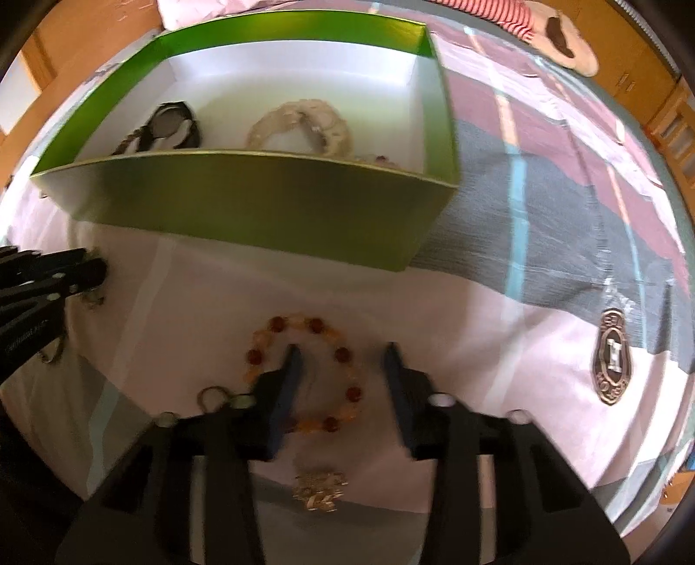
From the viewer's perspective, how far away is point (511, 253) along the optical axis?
0.147 m

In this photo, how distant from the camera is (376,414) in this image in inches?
4.60

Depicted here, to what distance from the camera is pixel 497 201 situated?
159 millimetres

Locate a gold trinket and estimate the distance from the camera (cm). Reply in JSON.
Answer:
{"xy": [321, 491], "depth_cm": 9.2}

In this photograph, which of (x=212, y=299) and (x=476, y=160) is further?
(x=476, y=160)

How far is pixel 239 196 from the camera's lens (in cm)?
9.5

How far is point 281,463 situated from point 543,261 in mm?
202

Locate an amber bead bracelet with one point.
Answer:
[303, 373]

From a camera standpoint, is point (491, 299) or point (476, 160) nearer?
point (491, 299)

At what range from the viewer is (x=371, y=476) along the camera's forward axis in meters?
0.106

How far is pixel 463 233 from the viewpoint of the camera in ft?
0.487

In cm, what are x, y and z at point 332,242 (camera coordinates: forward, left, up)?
(12.0, 0.5, 1.8)

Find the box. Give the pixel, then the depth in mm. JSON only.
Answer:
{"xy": [260, 209], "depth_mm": 103}

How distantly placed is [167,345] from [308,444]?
0.091m

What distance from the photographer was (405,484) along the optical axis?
105 mm

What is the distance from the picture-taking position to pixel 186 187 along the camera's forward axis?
3.61 inches

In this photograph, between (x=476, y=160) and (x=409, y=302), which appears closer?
(x=409, y=302)

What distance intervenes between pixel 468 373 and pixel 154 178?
17.6 centimetres

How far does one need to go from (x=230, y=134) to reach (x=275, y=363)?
168 mm

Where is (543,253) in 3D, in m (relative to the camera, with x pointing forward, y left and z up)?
(0.150, -0.141, 0.021)
